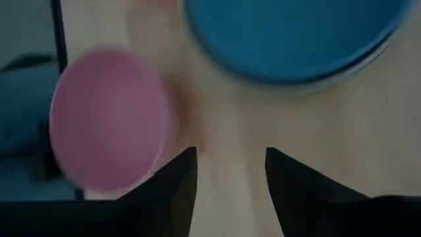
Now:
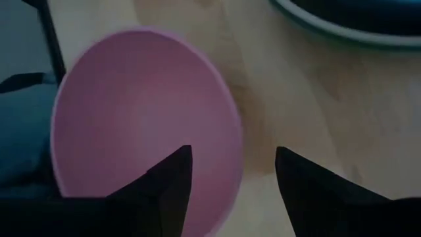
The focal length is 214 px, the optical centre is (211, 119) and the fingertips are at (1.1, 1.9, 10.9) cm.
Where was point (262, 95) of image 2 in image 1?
[202, 99]
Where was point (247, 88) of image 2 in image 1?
[193, 93]
